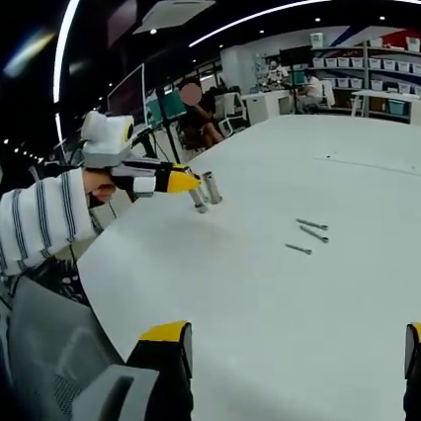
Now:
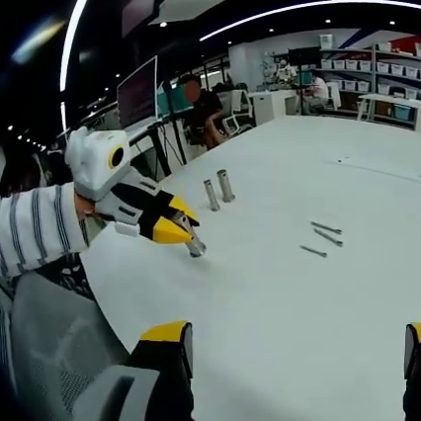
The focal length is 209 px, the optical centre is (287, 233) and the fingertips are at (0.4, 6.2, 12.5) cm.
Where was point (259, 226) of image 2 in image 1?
[247, 226]
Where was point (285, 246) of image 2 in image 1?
[275, 245]
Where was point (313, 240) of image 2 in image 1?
[299, 237]
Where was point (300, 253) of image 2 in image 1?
[288, 251]
